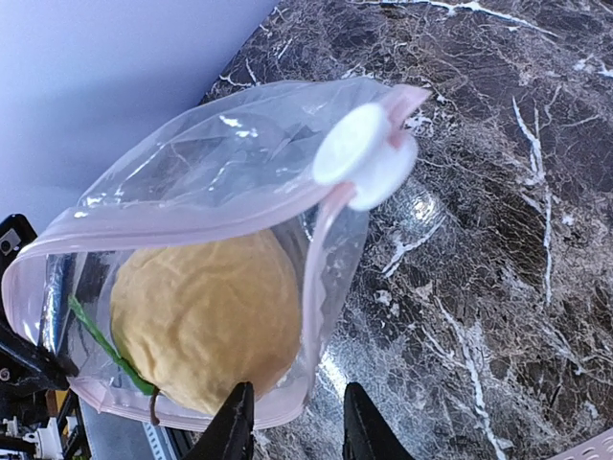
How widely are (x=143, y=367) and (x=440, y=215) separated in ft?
0.77

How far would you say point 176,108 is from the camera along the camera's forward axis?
572 mm

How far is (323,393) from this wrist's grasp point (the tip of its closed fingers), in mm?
204

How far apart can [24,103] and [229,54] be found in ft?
1.29

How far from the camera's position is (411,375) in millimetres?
230

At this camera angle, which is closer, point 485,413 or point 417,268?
point 485,413

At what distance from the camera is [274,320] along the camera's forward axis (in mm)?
98

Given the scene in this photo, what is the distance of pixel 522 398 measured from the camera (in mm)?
172

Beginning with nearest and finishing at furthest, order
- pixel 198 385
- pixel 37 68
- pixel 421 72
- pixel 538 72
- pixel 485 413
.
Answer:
1. pixel 198 385
2. pixel 485 413
3. pixel 538 72
4. pixel 421 72
5. pixel 37 68

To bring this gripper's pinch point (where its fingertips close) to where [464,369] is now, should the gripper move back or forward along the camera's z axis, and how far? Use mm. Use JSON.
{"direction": "forward", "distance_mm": 113}

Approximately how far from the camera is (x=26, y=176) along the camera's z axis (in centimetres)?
49.5

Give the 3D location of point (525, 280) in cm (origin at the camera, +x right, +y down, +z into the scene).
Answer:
(16.3, 3.5, 19.4)

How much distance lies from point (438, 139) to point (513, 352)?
18.4cm

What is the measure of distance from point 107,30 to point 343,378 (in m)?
0.61

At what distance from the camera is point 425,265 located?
0.25 metres

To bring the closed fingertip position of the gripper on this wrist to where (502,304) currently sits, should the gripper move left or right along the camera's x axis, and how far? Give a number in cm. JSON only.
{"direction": "right", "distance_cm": 14.7}

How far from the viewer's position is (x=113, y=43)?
438 millimetres

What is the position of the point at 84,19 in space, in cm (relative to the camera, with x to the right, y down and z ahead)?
(-35.2, -35.0, 38.6)

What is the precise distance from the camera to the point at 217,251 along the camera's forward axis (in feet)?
0.32

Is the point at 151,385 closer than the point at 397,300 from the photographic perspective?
Yes

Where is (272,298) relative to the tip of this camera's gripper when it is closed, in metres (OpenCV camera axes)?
(-0.008, -0.031, 0.006)

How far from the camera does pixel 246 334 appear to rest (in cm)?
9.3

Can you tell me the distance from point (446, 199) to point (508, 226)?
0.182 feet

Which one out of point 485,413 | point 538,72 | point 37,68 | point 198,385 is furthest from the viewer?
point 37,68

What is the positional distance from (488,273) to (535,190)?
0.07 m

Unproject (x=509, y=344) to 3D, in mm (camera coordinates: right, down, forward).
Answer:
(150, 81, 190)

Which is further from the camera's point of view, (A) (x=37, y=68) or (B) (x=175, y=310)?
(A) (x=37, y=68)
